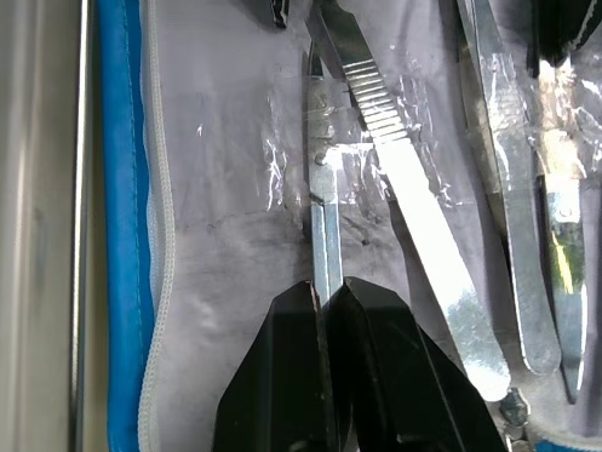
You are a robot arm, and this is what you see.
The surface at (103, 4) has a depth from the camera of 12.4 cm.
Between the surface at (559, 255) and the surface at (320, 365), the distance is 7.8 cm.
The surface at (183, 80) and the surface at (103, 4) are 2.8 cm apart.
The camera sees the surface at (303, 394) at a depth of 6.3 cm.
